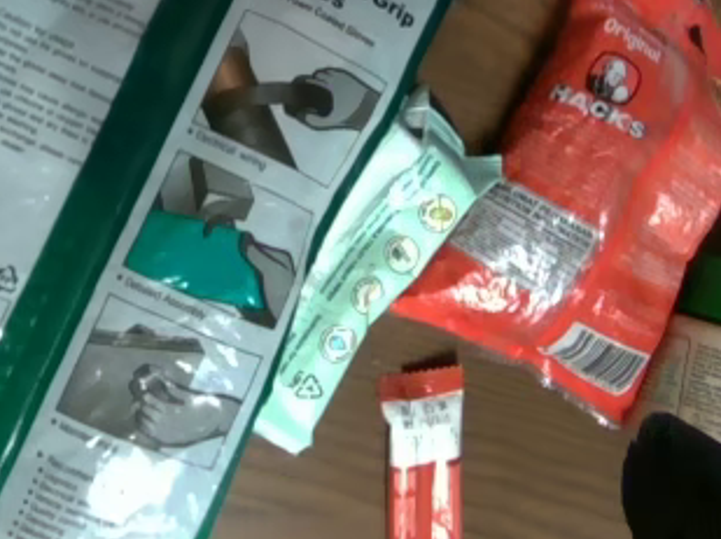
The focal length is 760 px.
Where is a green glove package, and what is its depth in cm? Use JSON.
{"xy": [134, 117], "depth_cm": 23.0}
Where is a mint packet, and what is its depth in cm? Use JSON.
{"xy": [381, 271], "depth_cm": 25.6}
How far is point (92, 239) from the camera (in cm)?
22.8
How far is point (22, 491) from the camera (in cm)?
22.6
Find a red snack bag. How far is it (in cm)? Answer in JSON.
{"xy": [612, 166], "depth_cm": 26.2}
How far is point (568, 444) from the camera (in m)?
0.316
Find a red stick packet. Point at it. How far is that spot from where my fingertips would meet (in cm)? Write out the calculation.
Where the fingertips would meet: at (293, 456), depth ≈ 9.5 cm
Red stick packet: at (421, 481), depth ≈ 28.9 cm
Ahead = object depth − fingertip depth = 28.9 − 9.5 = 19.4 cm
Right of the fingertips ≈ 4.7 cm
Down from the fingertips ≈ 7.9 cm
Total distance = √(ahead² + right² + down²) = √(19.4² + 4.7² + 7.9²) = 21.5 cm
